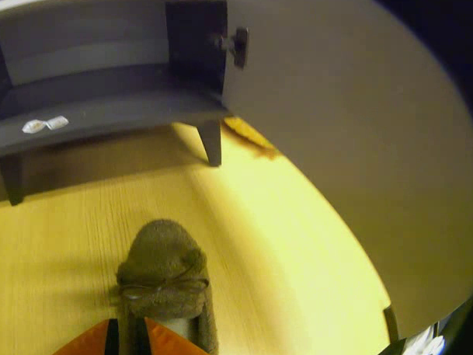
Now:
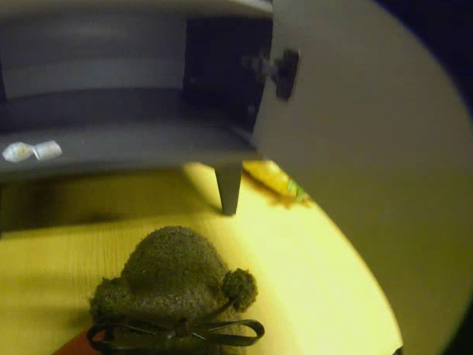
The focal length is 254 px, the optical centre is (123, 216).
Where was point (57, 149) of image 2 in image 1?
[65, 121]
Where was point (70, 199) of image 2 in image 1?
[79, 159]
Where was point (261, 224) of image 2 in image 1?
[245, 170]
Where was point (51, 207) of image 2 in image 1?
[64, 167]
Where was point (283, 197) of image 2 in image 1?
[265, 149]
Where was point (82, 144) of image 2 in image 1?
[85, 116]
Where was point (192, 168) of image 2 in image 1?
[178, 126]
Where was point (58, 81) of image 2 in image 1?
[56, 67]
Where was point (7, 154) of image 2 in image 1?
[25, 128]
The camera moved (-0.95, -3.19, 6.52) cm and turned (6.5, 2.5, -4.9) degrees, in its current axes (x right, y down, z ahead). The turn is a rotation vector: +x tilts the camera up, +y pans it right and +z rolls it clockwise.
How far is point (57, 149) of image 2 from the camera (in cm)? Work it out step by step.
Match in image 1: (65, 121)
Lens distortion: too large to triangulate
Depth: about 23.0 cm
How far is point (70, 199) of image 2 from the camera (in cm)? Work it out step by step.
Match in image 1: (79, 159)
Lens distortion: too large to triangulate
Depth: about 34.6 cm
